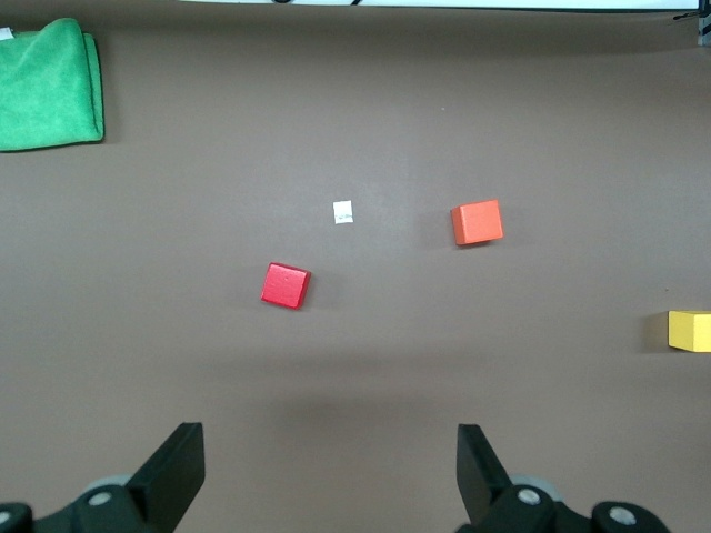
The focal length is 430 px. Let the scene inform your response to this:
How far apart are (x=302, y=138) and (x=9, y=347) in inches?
19.25

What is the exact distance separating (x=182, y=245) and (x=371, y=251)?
0.841 ft

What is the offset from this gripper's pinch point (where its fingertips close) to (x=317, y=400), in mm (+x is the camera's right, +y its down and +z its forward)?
(-47, 115, 425)

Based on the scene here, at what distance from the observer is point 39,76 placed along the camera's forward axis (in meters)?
0.561

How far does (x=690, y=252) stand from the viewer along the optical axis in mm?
598

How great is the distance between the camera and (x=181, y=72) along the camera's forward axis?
0.579 m

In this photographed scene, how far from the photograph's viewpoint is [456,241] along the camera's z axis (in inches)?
22.96

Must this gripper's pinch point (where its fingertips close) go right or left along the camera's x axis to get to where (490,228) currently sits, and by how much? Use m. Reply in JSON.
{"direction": "right", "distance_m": 0.176}

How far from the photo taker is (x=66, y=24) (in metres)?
0.557

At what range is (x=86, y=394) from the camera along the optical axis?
22.93 inches

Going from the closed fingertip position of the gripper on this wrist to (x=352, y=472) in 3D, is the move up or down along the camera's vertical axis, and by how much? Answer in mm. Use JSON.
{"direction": "down", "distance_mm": 216}

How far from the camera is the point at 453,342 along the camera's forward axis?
59.2cm

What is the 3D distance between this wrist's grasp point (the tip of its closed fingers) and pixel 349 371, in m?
0.432

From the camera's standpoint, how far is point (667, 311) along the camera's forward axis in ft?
1.966

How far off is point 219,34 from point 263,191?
0.221 meters

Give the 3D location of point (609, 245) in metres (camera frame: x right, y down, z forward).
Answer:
(0.349, -0.035, 0.595)

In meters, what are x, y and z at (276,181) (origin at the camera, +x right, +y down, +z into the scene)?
(-0.112, -0.122, 0.584)

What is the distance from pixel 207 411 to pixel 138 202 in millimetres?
299

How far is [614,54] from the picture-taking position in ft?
1.937

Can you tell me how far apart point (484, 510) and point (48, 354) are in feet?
2.147

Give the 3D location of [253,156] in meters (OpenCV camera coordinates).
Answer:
(-0.142, -0.156, 0.582)

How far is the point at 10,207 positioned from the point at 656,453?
0.954 meters
